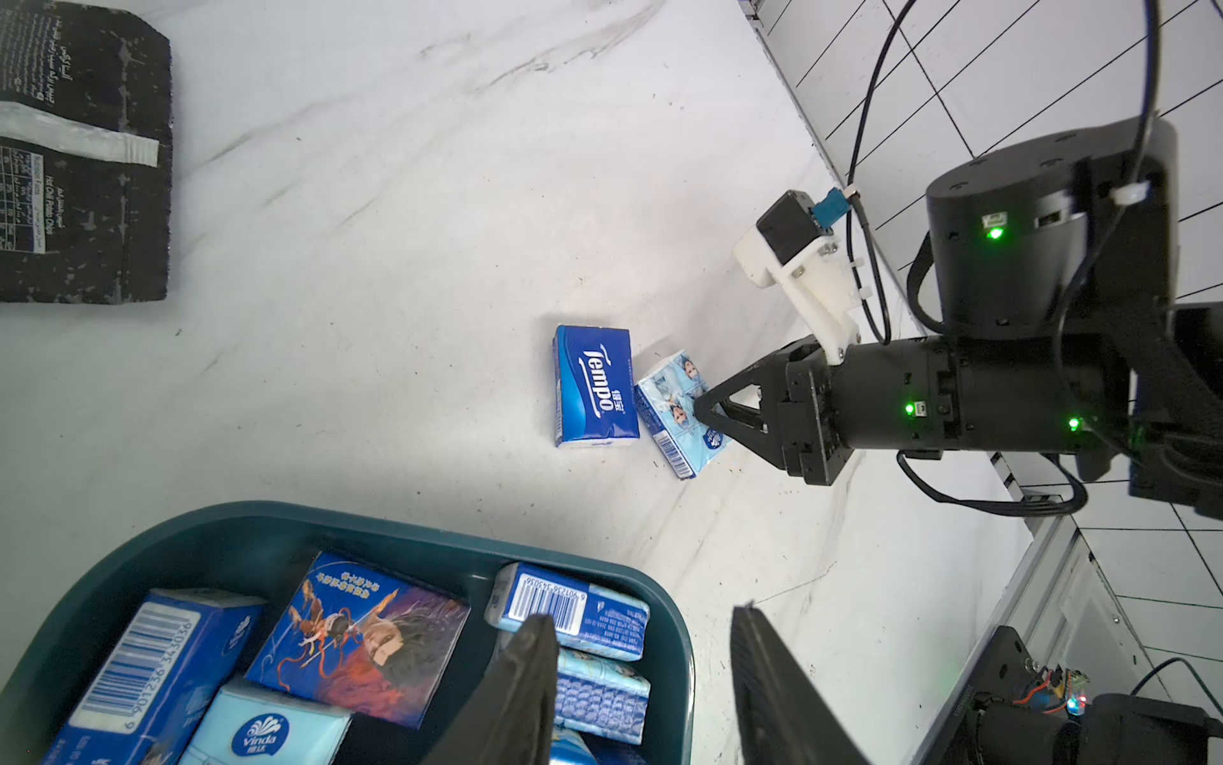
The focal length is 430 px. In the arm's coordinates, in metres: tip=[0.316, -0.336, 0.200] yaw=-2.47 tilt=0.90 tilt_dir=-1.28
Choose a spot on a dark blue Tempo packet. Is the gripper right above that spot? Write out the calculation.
Dark blue Tempo packet: pixel (596, 388)
Spot straight below the gripper: (520, 585)
Error right in the image ≈ 0.044 m
Error up in the image ≈ 0.105 m
Image right, in the arm's axes = (cos(yaw), sin(yaw)) = (cos(-2.47), sin(-2.47)) = (-0.783, -0.622)
Image up, in the arm's axes = (-sin(yaw), cos(yaw)) = (0.622, -0.783)
Move = error right * image right + error up * image up = 0.044 * (-0.783, -0.622) + 0.105 * (0.622, -0.783) = (0.031, -0.110) m
Goal = tip + move = (0.316, -0.336) + (0.031, -0.110) = (0.347, -0.446) m
Distance to move = sqrt(0.031^2 + (-0.110)^2) = 0.114 m
Lined up (within 0.02 m)? 0.114 >= 0.02, so no
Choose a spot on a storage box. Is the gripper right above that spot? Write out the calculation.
Storage box: pixel (330, 519)
Spot straight below the gripper: (520, 585)
Error right in the image ≈ -0.079 m
Error up in the image ≈ 0.026 m
Image right, in the arm's axes = (cos(yaw), sin(yaw)) = (cos(-2.47), sin(-2.47)) = (-0.783, -0.622)
Image up, in the arm's axes = (-sin(yaw), cos(yaw)) = (0.622, -0.783)
Move = error right * image right + error up * image up = -0.079 * (-0.783, -0.622) + 0.026 * (0.622, -0.783) = (0.078, 0.029) m
Goal = tip + move = (0.316, -0.336) + (0.078, 0.029) = (0.394, -0.307) m
Distance to move = sqrt(0.078^2 + 0.029^2) = 0.083 m
Lined up (within 0.02 m)? 0.083 >= 0.02, so no
